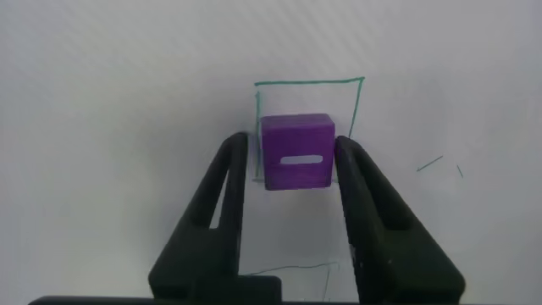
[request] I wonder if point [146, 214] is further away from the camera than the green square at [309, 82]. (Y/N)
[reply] Y
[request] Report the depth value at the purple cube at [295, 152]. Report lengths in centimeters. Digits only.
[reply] 13.1
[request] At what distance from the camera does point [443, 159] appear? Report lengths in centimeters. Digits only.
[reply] 14.0
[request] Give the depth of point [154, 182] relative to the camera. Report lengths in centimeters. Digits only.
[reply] 13.6
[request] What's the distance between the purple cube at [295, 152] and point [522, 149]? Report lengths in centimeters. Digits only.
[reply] 11.8
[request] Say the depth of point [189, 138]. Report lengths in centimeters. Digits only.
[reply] 12.7
